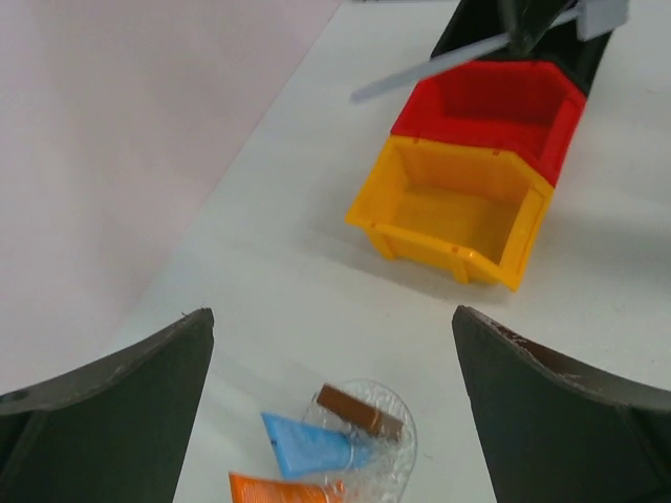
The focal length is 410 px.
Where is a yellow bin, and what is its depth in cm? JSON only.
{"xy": [457, 209], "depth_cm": 47.4}
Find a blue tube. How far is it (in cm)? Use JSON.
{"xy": [306, 450], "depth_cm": 28.7}
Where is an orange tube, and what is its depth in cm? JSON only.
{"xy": [276, 487], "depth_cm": 29.0}
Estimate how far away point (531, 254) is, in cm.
42.0
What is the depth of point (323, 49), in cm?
71.0
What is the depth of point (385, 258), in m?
0.482
